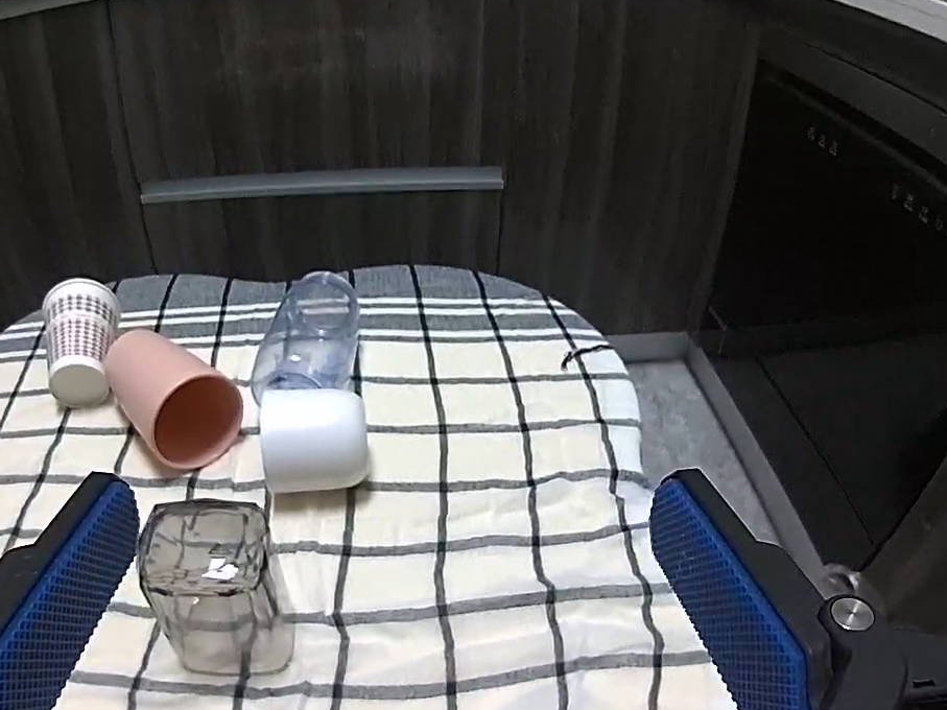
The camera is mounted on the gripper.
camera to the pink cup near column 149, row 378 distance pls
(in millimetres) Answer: 419 millimetres
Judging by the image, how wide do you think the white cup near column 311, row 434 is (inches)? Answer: 2.6 inches
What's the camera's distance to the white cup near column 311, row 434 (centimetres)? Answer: 38.9 centimetres
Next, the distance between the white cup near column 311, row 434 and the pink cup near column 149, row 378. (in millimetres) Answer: 125 millimetres
